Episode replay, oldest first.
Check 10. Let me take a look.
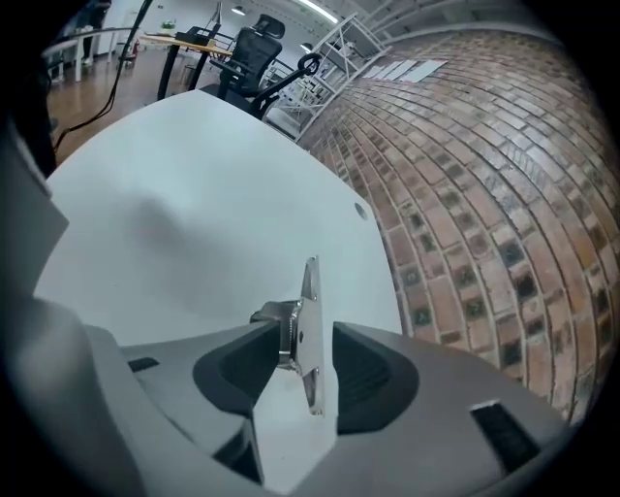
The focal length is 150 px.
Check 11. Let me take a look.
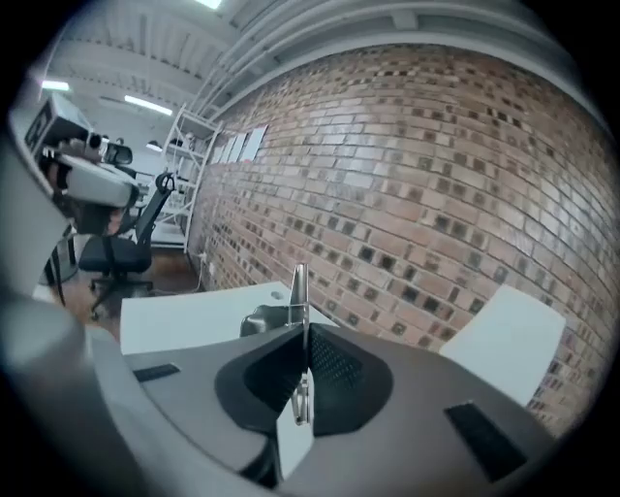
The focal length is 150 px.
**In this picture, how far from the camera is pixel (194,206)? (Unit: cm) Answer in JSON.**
{"answer_cm": 169.0}

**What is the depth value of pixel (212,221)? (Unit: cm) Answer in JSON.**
{"answer_cm": 122.7}

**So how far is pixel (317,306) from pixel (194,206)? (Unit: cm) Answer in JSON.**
{"answer_cm": 213.6}

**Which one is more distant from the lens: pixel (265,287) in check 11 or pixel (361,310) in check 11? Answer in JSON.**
{"answer": "pixel (265,287) in check 11"}

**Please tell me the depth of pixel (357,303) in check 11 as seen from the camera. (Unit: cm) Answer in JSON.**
{"answer_cm": 47.8}

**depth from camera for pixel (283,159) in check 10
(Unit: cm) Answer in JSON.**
{"answer_cm": 25.7}

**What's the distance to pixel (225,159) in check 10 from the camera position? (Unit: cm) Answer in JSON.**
{"answer_cm": 17.2}

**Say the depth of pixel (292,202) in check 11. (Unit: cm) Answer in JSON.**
{"answer_cm": 67.2}

